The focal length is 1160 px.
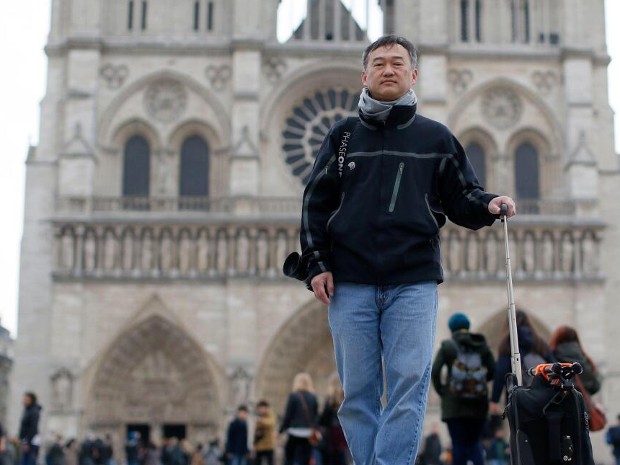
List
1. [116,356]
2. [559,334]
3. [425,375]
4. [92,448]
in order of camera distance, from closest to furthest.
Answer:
[425,375]
[559,334]
[92,448]
[116,356]

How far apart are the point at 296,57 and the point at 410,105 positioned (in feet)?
78.3

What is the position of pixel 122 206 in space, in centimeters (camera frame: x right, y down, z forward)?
(-444, -61, 2773)

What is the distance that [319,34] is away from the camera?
2898 cm

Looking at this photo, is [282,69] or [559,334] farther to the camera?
[282,69]

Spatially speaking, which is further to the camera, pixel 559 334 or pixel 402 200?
pixel 559 334

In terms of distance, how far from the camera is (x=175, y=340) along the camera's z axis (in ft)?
88.7

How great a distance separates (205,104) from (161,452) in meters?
8.37

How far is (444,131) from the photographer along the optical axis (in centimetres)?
520

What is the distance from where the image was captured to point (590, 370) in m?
9.37

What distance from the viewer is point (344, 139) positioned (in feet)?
16.9

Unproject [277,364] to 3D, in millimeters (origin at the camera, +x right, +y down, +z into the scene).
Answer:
(-739, 3043, 26910)

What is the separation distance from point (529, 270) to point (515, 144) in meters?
3.54

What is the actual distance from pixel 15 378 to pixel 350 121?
2343 cm

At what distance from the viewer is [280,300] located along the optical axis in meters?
26.8

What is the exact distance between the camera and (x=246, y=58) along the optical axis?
28064mm

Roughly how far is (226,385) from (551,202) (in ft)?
28.8

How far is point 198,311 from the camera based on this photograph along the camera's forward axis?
2678cm

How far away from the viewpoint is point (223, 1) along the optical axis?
2890 cm

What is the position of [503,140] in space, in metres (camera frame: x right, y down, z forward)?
(4.76, -2.27, 28.49)

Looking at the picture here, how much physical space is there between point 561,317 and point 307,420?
1528 cm

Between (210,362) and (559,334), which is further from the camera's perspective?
(210,362)

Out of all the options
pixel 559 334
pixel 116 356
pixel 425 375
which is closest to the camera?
pixel 425 375
